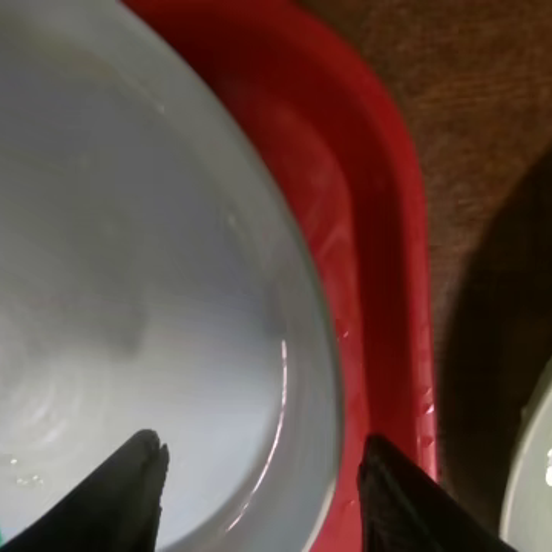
What's the straight-line gap from fingertip to the red tray @ (298, 89), in cm? Roughly is fine. 7 centimetres
